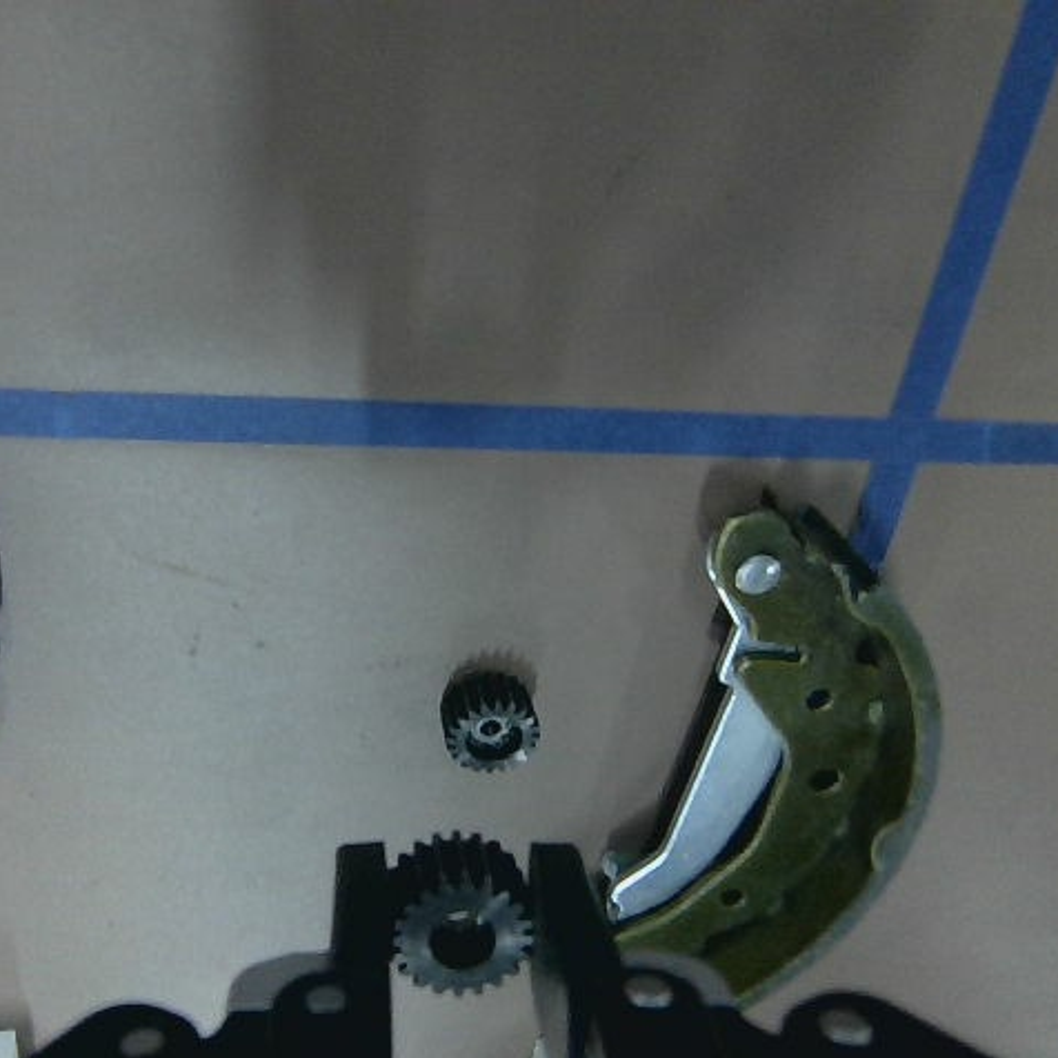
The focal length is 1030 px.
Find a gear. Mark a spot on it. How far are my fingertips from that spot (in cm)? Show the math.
Where the fingertips would meet: at (457, 907), depth ≈ 16.0 cm
Gear: at (463, 927), depth ≈ 15.5 cm
Ahead = object depth - fingertip depth = 15.5 - 16.0 = -0.5 cm
Right of the fingertips ≈ 0.1 cm
Down from the fingertips ≈ 0.1 cm
Distance = √(ahead² + right² + down²) = √((-0.5)² + 0.1² + 0.1²) = 0.5 cm
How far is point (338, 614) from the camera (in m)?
0.225
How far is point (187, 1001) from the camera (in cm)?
28.9
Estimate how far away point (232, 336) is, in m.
0.191
